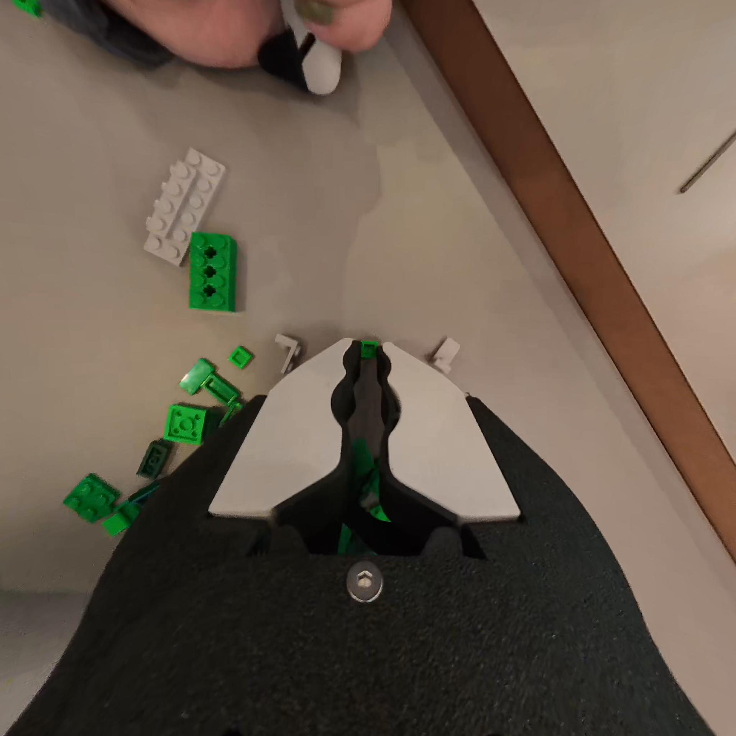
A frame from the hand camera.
(1) Of the spot at pixel [687, 415] and the spot at pixel [559, 4], which lies nearer to the camera?
Solution: the spot at pixel [559, 4]
(2) whether the spot at pixel [279, 12] is farther from the viewer than the spot at pixel [592, 376]
Reply YES or NO.
Solution: NO
(3) How distant is the spot at pixel [188, 582] from the spot at pixel [231, 508]?
Solution: 1.4 cm
(4) How far back from the lens is the spot at pixel [231, 508]?
Solution: 6.4 cm
(5) depth of the spot at pixel [188, 582]
Solution: 5.2 cm
(6) Need depth of the spot at pixel [348, 691] from the camera.
Solution: 3.9 cm
